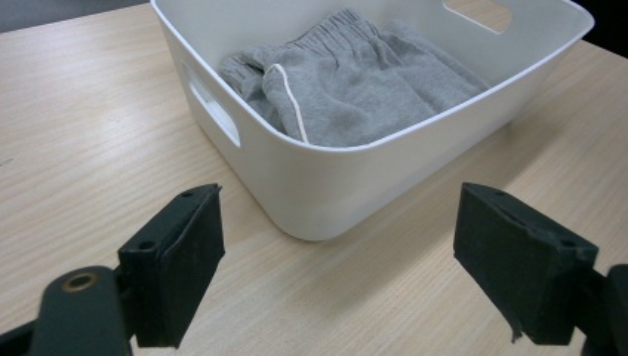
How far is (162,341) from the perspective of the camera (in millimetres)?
68

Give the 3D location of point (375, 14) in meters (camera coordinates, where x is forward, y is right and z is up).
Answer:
(0.347, 0.069, 0.177)

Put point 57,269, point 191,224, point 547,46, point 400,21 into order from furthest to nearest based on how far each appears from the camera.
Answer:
point 400,21, point 547,46, point 57,269, point 191,224

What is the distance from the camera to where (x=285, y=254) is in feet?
0.655

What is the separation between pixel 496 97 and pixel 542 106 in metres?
0.197

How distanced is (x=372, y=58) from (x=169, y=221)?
26.7 cm

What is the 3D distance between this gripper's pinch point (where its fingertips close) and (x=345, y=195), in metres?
0.046

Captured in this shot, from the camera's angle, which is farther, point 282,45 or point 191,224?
point 282,45

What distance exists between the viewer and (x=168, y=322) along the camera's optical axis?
67 mm

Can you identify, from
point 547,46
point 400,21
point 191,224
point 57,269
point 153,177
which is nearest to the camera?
point 191,224

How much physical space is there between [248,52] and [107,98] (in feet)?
0.444

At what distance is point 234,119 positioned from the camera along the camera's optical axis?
0.159 metres

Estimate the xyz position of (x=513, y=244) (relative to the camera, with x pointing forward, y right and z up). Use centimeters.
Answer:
(7.2, 4.5, -1.5)

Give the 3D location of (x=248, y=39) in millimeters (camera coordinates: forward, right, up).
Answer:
(281, -56, 121)

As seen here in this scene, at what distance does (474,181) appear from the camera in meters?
0.249

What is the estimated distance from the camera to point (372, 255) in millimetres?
203

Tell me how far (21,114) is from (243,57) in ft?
0.614

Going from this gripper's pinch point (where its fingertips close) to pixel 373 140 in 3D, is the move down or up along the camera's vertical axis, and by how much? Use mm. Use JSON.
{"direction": "up", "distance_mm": 33}

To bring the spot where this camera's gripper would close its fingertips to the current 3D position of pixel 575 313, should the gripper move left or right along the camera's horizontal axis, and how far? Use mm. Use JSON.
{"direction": "right", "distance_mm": 41}

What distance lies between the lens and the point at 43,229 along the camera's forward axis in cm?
19.8

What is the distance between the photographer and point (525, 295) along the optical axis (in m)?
0.069

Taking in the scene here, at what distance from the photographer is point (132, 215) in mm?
209

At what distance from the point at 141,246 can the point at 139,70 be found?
300mm

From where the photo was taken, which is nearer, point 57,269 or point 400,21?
point 57,269

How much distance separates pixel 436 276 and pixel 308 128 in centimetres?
12.0

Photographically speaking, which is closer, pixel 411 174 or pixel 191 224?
pixel 191 224

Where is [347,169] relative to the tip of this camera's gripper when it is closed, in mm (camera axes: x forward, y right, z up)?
(25, 4, 10)
